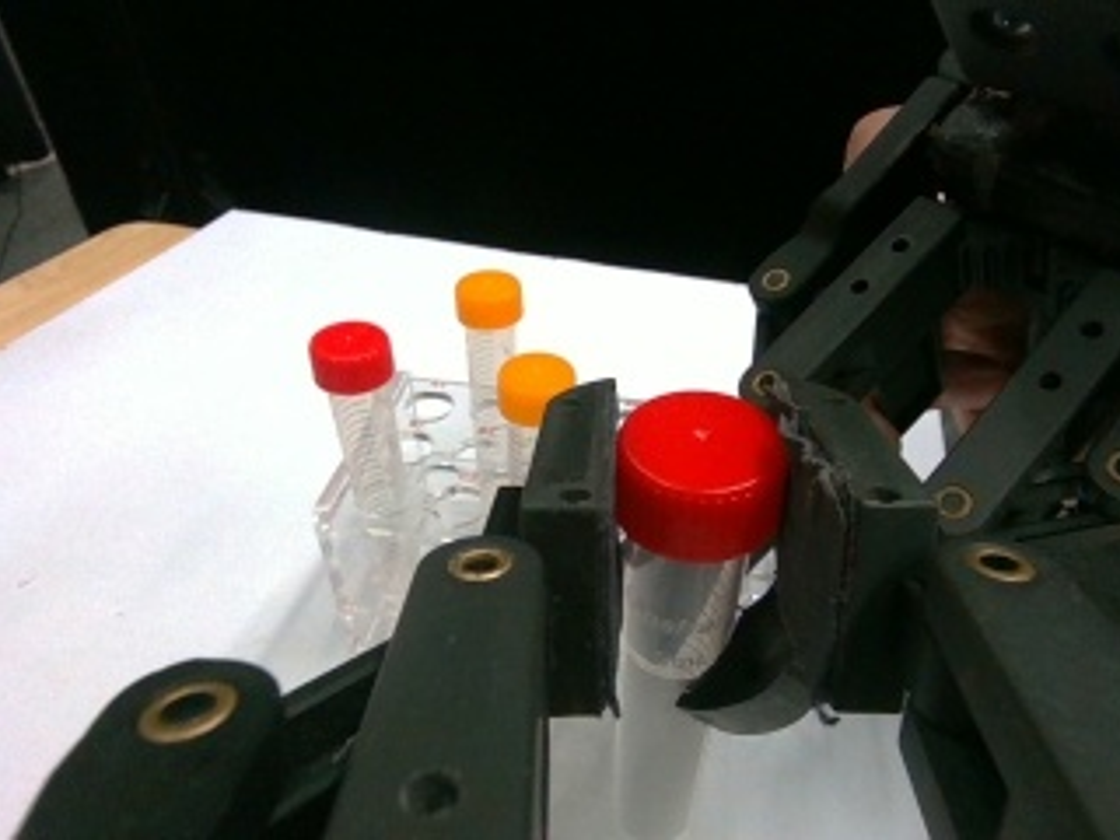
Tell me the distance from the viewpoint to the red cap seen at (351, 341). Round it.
20 centimeters.
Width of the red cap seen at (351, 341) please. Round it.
2 centimeters.
